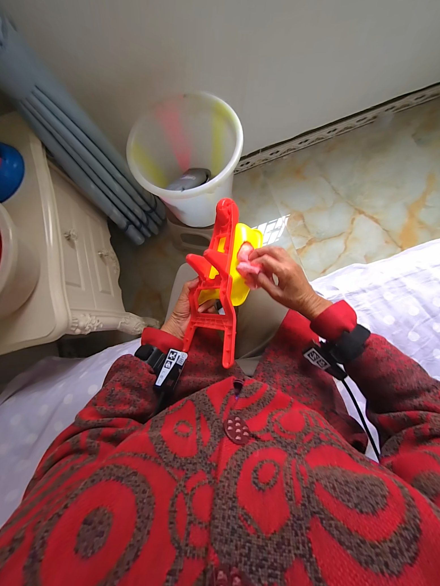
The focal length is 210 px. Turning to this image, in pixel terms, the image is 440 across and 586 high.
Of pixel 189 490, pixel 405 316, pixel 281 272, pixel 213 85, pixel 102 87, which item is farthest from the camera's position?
pixel 213 85

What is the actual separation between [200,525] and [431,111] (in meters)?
1.786

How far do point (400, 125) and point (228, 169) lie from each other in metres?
1.132

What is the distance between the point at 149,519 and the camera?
0.507ft

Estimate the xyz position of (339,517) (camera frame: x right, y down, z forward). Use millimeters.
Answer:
(79, 148, 137)

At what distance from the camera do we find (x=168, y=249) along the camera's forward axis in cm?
107.5

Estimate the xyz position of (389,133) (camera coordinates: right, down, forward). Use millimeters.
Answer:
(842, -795, 1036)

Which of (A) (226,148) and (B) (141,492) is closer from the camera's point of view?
(B) (141,492)

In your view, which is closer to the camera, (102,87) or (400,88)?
(102,87)

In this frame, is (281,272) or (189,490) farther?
(281,272)

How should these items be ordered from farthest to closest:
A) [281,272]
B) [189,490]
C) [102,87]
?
1. [102,87]
2. [281,272]
3. [189,490]

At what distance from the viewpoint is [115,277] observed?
31.88 inches

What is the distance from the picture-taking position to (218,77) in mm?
734

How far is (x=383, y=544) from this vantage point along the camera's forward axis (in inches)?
4.97

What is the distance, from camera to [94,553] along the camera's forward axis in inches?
5.51

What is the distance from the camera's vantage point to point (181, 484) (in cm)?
17.4

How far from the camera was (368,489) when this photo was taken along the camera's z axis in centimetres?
14.9

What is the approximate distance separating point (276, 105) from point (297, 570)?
4.110ft

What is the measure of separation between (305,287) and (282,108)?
3.279 ft

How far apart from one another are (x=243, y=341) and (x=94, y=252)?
23.97 inches

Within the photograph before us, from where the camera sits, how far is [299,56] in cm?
79.5

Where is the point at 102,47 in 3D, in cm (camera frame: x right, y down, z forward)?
(-31.9, -66.4, 56.4)

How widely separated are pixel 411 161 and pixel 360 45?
1.813ft
